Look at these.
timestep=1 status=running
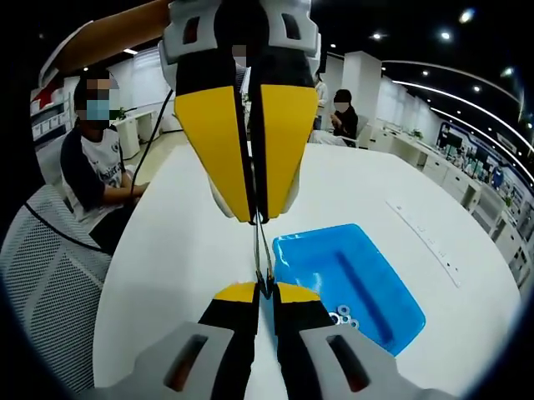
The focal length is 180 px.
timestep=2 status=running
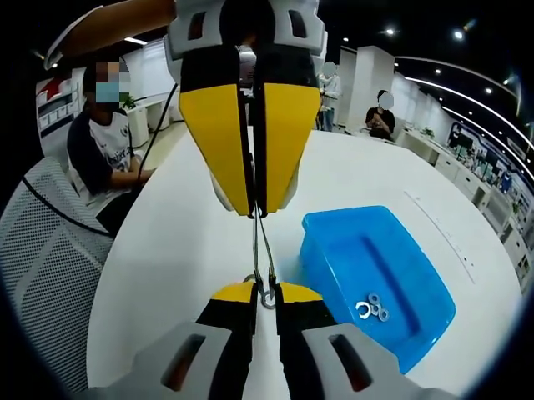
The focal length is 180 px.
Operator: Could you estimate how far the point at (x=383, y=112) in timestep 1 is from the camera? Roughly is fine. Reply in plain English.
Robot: Its depth is about 148 inches.
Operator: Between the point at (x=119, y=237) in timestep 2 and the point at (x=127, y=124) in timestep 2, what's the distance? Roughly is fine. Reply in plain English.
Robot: Around 29 inches, point to point.
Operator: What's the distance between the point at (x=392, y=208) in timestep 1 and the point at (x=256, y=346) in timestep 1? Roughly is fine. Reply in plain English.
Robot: Roughly 16 inches.
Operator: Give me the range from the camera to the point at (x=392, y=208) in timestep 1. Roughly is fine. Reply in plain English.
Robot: Roughly 14 inches.
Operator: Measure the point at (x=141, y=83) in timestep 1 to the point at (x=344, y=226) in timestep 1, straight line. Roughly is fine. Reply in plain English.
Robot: Around 199 inches.
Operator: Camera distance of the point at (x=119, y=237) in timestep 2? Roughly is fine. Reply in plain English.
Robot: It's about 7 inches away.
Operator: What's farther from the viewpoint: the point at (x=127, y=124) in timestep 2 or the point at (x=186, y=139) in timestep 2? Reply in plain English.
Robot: The point at (x=127, y=124) in timestep 2 sits farther back.
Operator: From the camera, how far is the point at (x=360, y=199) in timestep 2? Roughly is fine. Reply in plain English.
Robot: It's 11 inches away.
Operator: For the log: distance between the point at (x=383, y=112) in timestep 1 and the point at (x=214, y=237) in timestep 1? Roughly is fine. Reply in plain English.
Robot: Roughly 219 inches.
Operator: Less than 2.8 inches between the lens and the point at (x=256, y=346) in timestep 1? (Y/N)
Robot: N
